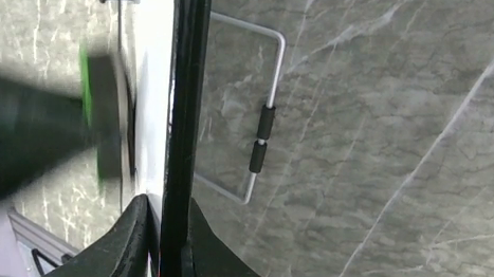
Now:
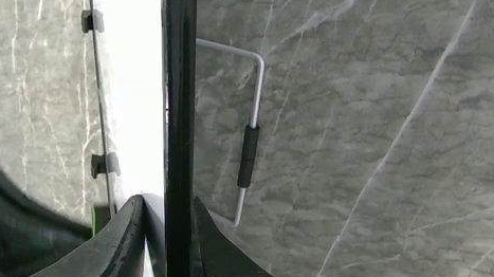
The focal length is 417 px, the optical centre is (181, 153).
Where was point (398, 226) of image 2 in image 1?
[422, 239]
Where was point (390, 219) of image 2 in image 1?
[415, 231]
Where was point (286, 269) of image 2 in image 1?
[306, 270]
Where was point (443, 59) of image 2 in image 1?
[481, 81]
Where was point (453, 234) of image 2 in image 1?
[478, 250]
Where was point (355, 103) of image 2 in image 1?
[386, 117]
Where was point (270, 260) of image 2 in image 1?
[290, 261]
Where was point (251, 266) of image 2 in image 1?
on the gripper
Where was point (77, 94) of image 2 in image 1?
hidden
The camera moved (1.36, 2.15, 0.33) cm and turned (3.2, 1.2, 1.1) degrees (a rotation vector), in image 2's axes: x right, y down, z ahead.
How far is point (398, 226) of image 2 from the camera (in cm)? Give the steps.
In image 1: (422, 239)
Lens distortion: small
With the camera's turn undone = (422, 239) rotated by (-3.2, -1.2, -1.1) degrees = (415, 258)
Parallax in y = 258 − 226 = 32 px
Pixels from centre = 258 − 153 = 105 px
Depth = (focal length × move down − pixels from centre × move ahead) ÷ parallax = (417 × 2.15 − 105 × 0.33) ÷ 32 = (896.55 − 34.65) ÷ 32 = 861.9 ÷ 32 = 26.9 cm
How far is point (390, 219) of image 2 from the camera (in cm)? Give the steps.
In image 1: (415, 231)
Lens distortion: small
With the camera's turn undone = (415, 231) rotated by (-3.2, -1.2, -1.1) degrees = (408, 250)
Parallax in y = 250 − 219 = 31 px
Pixels from centre = 250 − 153 = 97 px
Depth = (focal length × move down − pixels from centre × move ahead) ÷ parallax = (417 × 2.15 − 97 × 0.33) ÷ 31 = (896.55 − 32.01) ÷ 31 = 864.54 ÷ 31 = 27.9 cm
